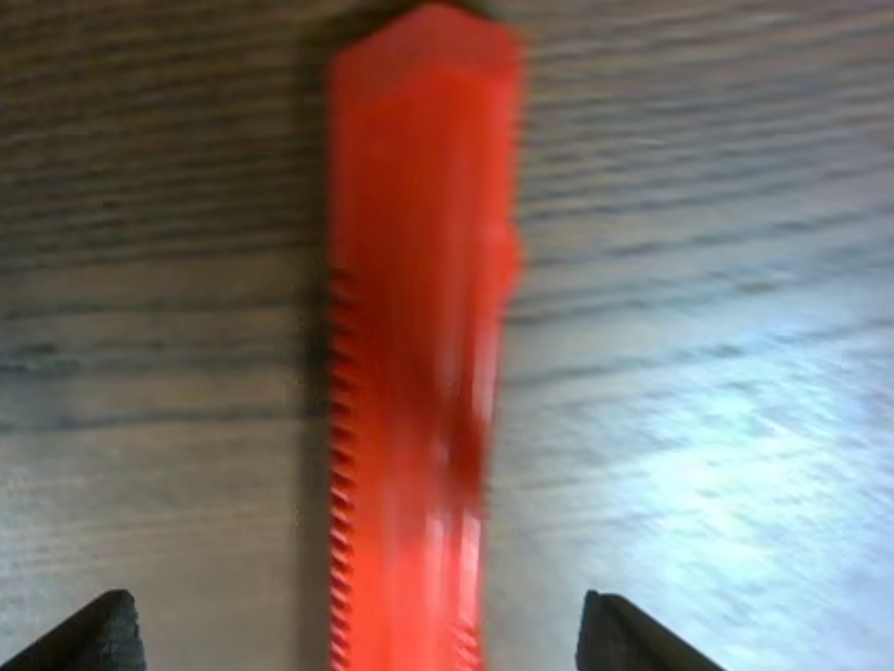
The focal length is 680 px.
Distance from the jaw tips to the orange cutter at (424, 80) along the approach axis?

21 millimetres

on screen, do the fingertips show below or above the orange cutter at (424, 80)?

below

